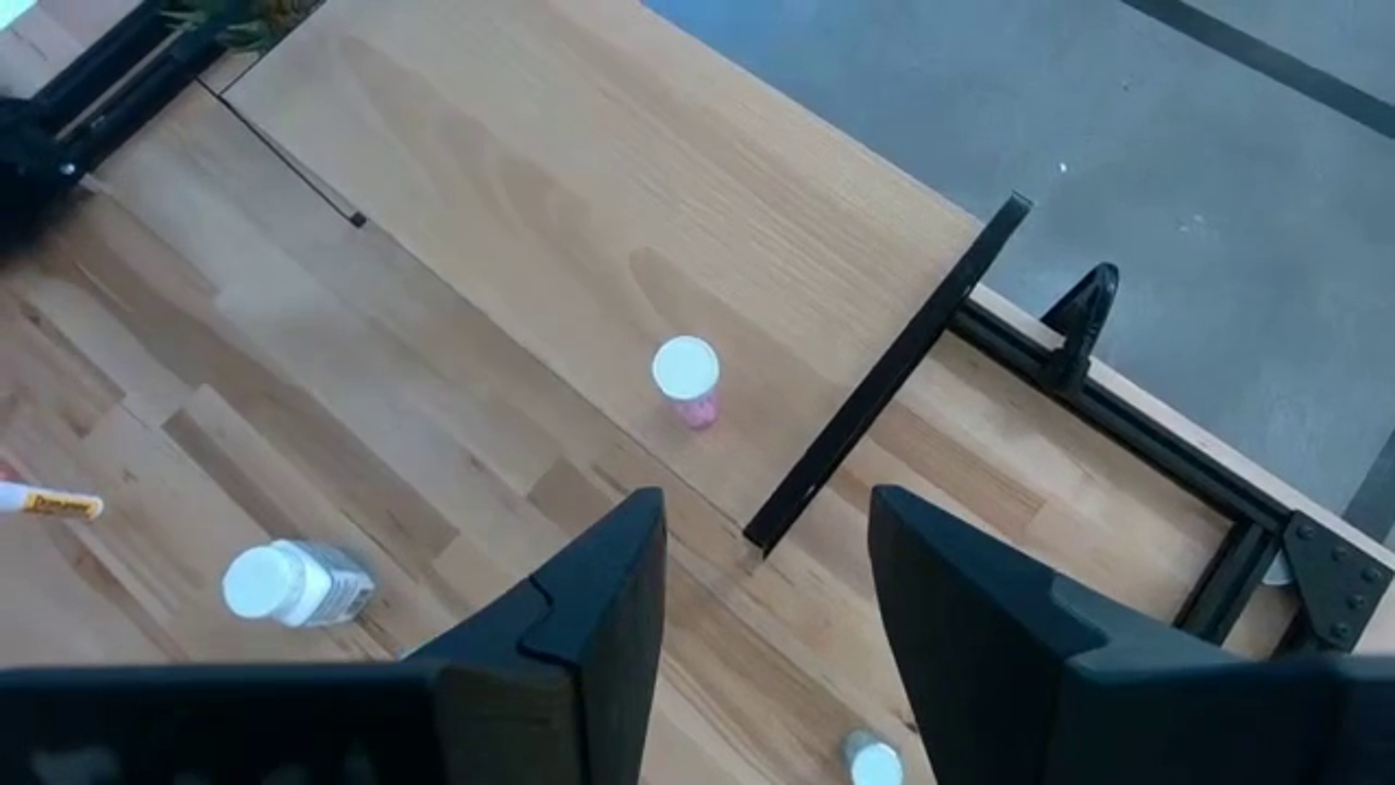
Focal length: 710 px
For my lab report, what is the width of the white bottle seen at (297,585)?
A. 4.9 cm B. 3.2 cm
A.
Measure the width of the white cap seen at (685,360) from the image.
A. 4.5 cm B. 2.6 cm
B.
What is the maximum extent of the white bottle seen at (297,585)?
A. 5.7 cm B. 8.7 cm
B.
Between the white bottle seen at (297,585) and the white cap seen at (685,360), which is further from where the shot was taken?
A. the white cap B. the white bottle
B.
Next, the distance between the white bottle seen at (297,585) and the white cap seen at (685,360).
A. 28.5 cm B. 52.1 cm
A.
